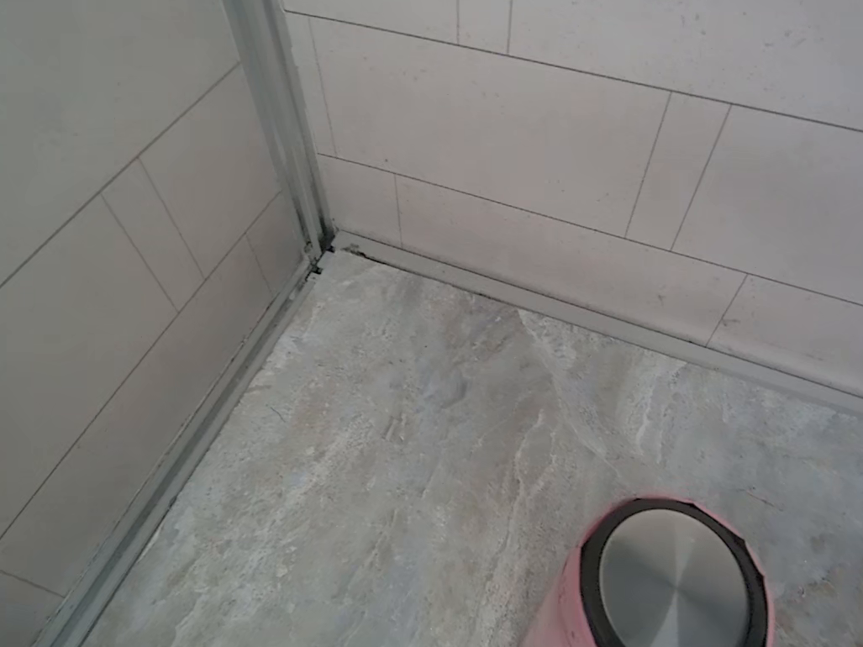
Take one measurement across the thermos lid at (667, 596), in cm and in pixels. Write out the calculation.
Physical size ≈ 5.9 cm
Opposite edges: (595, 635), (748, 553)
Size in the image = √((748 - 595)² + (635 - 553)²) = 174 px
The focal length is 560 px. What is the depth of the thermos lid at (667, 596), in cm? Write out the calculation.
Depth = focal length · physical size / size in the image = 560 · 5.9 / 174 = 19.0 cm
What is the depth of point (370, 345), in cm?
50.4
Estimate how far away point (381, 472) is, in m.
0.441
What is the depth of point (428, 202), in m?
0.531
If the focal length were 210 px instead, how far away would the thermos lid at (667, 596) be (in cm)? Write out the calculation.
Depth = focal length · physical size / size in the image = 210 · 5.9 / 174 = 7.1 cm
